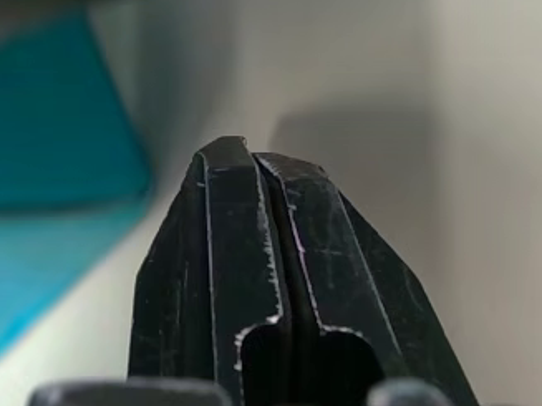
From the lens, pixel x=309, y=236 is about 3 inches away.
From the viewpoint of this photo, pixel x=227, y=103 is 4 inches away.
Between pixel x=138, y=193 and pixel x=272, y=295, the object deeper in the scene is pixel x=138, y=193.
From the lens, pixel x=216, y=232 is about 3 inches away.
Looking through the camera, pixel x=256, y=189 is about 3 inches away.
